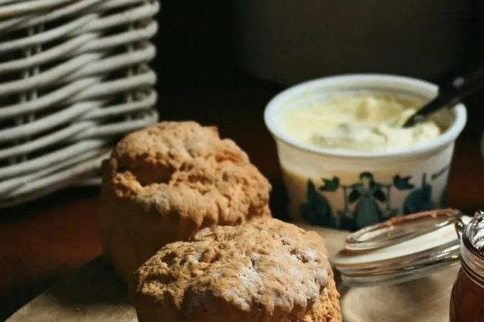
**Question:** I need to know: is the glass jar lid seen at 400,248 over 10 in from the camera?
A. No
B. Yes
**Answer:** B

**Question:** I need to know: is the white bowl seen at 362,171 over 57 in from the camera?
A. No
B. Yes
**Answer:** A

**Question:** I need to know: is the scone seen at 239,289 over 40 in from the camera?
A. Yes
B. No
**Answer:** B

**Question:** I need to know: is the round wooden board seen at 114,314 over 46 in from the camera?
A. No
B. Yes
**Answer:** A

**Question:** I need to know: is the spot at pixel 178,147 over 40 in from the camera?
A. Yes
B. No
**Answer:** B

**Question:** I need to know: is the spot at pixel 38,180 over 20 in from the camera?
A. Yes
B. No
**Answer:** A

